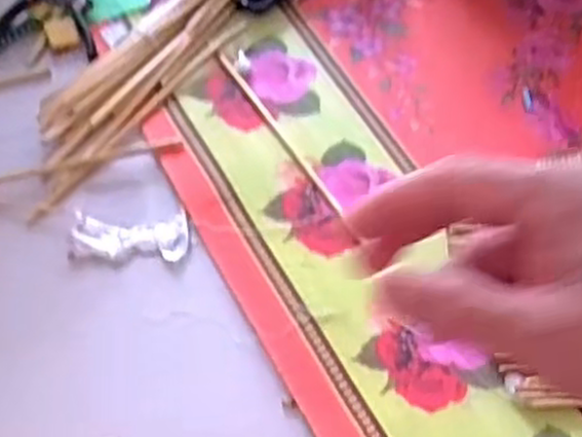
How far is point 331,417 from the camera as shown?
0.805 meters

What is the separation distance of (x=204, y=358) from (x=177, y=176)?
0.839 feet

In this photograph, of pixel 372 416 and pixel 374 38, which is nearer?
pixel 372 416

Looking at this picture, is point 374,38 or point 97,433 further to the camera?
point 374,38

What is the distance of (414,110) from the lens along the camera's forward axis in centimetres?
105.8

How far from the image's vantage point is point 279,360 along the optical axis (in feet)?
2.787

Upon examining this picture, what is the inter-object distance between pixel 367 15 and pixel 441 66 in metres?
0.137

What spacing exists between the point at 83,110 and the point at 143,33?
0.492 feet

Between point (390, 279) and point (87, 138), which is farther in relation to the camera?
point (87, 138)

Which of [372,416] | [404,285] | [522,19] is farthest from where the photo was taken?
[522,19]

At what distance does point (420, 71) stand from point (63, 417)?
62.6 cm

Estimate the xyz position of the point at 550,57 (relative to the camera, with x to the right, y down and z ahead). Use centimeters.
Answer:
(35.5, -22.2, 108.1)

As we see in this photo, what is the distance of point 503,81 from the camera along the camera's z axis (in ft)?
3.490

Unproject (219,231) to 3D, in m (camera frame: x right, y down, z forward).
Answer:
(-0.081, 0.018, 0.968)

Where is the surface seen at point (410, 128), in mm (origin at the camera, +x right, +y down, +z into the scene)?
(155, -116, 1040)

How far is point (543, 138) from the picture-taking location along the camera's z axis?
983mm

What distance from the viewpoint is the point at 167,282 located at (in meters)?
0.939

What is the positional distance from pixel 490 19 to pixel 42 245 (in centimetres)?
66.6

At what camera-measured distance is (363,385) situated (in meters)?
0.822

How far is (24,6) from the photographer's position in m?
1.186

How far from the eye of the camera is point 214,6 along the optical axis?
1.174 metres

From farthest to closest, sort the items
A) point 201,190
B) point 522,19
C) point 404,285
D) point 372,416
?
1. point 522,19
2. point 201,190
3. point 372,416
4. point 404,285

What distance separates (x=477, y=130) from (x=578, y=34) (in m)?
0.230
